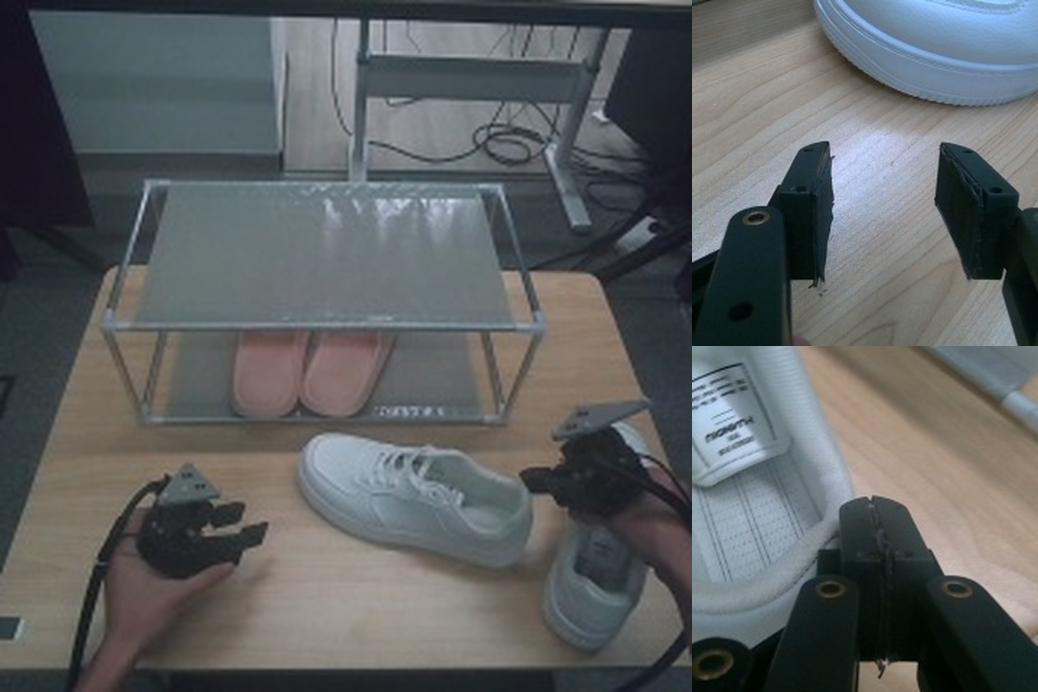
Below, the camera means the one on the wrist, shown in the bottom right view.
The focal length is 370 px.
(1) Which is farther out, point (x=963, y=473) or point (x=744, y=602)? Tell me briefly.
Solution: Point (x=963, y=473), it's more distant.
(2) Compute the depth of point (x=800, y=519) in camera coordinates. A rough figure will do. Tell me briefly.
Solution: It's about 195 millimeters away.
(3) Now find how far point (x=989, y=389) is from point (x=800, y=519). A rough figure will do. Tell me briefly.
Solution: Best guess: 133 millimeters.
